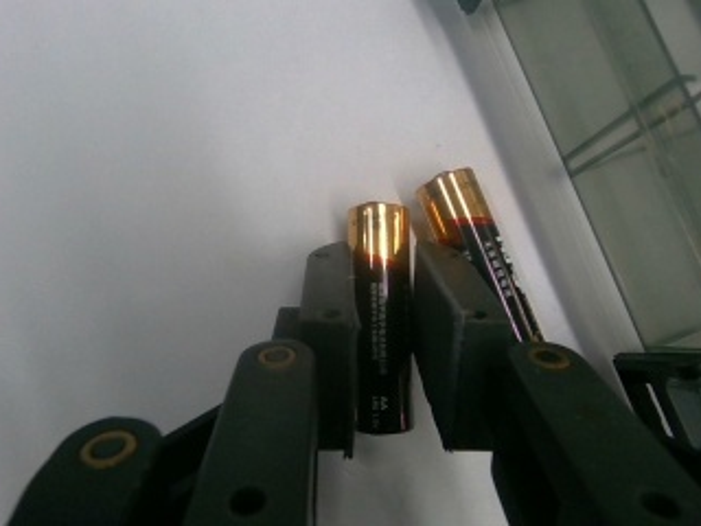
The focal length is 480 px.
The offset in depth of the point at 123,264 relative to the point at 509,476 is 4.4 cm.
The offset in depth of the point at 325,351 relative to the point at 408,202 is -4.5 cm.
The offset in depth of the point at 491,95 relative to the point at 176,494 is 6.4 cm.
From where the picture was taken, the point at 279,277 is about 11.5 cm away.
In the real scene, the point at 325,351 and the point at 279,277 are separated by 4.4 cm, point to point.
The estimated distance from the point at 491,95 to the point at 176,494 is 11.4 cm.
